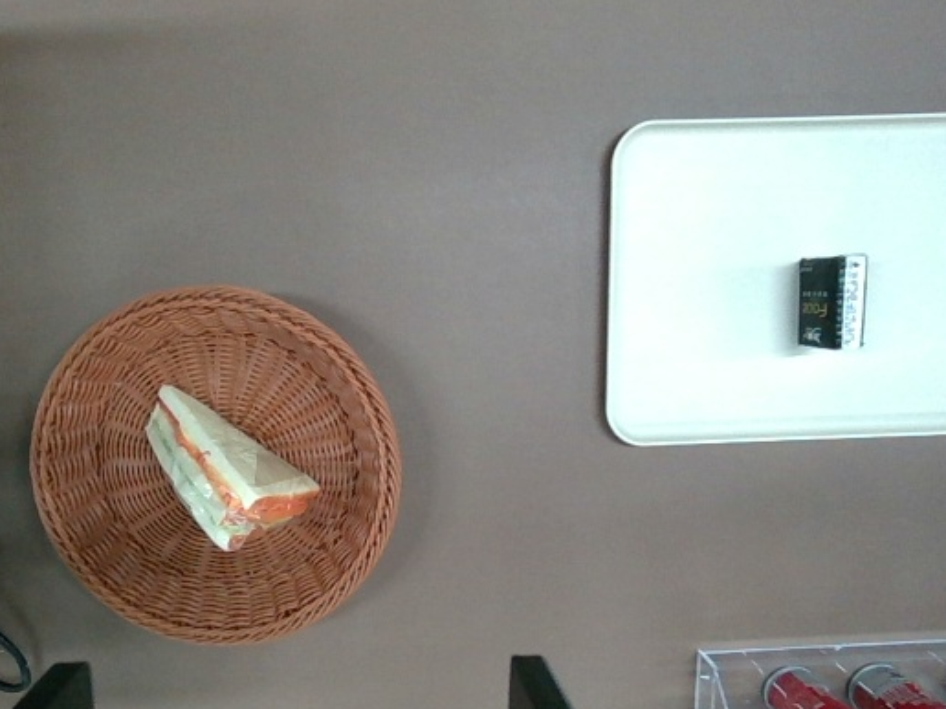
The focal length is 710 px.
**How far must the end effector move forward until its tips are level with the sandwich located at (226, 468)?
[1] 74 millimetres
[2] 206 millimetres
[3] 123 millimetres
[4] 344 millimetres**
[4] 344 millimetres

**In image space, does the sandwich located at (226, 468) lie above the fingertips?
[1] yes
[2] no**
[1] yes

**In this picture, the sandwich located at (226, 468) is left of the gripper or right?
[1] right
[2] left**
[2] left

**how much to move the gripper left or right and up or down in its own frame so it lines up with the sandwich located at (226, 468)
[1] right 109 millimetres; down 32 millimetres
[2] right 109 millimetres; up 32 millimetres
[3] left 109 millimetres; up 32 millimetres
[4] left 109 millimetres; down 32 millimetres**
[4] left 109 millimetres; down 32 millimetres

